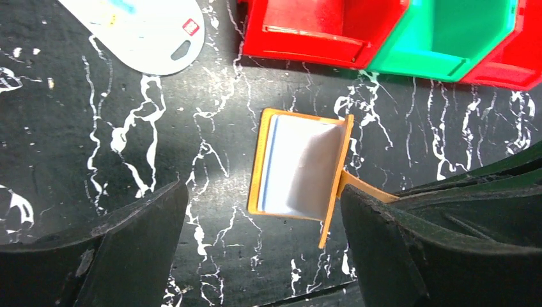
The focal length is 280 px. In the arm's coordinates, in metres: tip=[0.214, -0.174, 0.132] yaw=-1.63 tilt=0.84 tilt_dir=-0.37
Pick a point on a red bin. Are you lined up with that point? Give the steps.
Red bin: at (351, 22)
Where the gripper would land if it went straight down: (222, 163)
Offset right in the picture ≈ 0.122 m
Offset up in the picture ≈ 0.137 m
Picture right, in the arm's axes = (cos(yaw), sin(yaw)) = (cos(-1.63), sin(-1.63)) = (-0.059, -0.998)
Picture up, in the arm's axes = (-sin(yaw), cos(yaw)) = (0.998, -0.059)
Move = offset right × picture right + offset up × picture up = 0.122 × (-0.059, -0.998) + 0.137 × (0.998, -0.059) = (0.130, -0.130) m
New position = tip + move = (0.214, -0.174) + (0.130, -0.130) = (0.344, -0.304) m
Length of the move = √(0.130² + (-0.130)²) = 0.184 m
Lined up (within 0.02 m)? 0.184 ≥ 0.02, so no
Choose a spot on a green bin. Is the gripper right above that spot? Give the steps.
Green bin: at (449, 32)
Where the gripper would land if it went straight down: (222, 163)
Offset right in the picture ≈ 0.245 m
Offset up in the picture ≈ 0.141 m
Picture right, in the arm's axes = (cos(yaw), sin(yaw)) = (cos(-1.63), sin(-1.63)) = (-0.059, -0.998)
Picture up, in the arm's axes = (-sin(yaw), cos(yaw)) = (0.998, -0.059)
Move = offset right × picture right + offset up × picture up = 0.245 × (-0.059, -0.998) + 0.141 × (0.998, -0.059) = (0.126, -0.253) m
New position = tip + move = (0.214, -0.174) + (0.126, -0.253) = (0.340, -0.427) m
Length of the move = √(0.126² + (-0.253)²) = 0.283 m
Lined up (within 0.02 m)? 0.283 ≥ 0.02, so no
